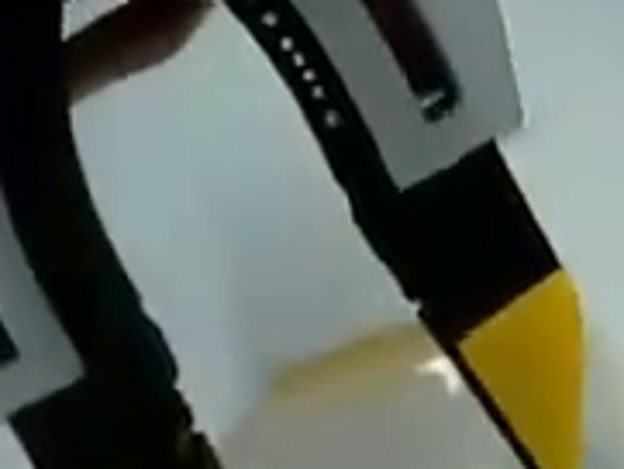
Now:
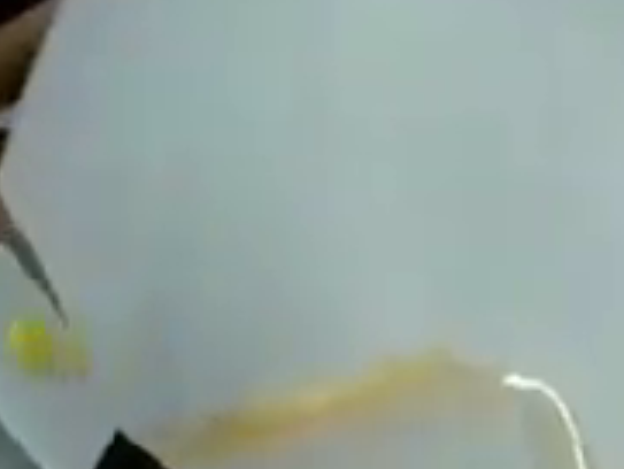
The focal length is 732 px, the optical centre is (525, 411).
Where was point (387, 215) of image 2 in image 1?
hidden
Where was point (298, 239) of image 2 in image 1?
[302, 241]
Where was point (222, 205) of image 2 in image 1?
[221, 216]
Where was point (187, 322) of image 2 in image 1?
[201, 323]
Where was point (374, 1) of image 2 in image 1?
hidden
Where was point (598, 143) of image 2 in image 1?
[569, 142]
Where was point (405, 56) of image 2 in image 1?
hidden
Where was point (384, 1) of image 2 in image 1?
hidden
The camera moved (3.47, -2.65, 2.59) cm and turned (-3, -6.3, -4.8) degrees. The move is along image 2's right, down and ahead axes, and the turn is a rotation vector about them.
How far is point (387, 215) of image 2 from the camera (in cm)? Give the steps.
In image 1: hidden, so can't triangulate
Depth by eye ≈ 26.8 cm
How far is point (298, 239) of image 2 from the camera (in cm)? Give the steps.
In image 1: (302, 241)
Lens distortion: too large to triangulate
Depth by eye ≈ 27.2 cm
